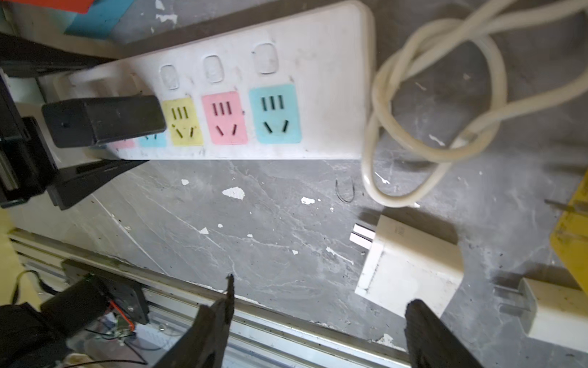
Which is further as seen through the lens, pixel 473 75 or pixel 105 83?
pixel 105 83

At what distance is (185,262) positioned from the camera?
317 millimetres

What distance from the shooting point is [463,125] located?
0.449ft

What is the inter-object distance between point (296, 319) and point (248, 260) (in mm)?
78

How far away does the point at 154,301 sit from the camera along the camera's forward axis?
0.386 meters

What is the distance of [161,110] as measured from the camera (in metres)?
0.199

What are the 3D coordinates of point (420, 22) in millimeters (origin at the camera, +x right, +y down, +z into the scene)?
(72, -86, 130)

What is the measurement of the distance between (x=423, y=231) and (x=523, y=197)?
2.40 inches

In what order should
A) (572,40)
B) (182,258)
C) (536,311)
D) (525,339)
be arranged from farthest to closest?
(182,258)
(525,339)
(536,311)
(572,40)

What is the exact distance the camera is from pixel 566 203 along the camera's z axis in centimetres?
12.7

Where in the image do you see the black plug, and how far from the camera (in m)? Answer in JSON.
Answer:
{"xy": [102, 120], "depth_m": 0.165}

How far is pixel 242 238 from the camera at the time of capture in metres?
0.257

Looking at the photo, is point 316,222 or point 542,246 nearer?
point 542,246

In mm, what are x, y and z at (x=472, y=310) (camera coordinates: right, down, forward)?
(133, 87, 174)

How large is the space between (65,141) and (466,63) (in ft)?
0.846

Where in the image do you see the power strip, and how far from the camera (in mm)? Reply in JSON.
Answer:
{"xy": [328, 49], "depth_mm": 127}

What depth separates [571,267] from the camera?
11.5cm

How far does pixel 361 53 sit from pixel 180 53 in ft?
0.413

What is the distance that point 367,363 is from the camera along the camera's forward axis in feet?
0.778
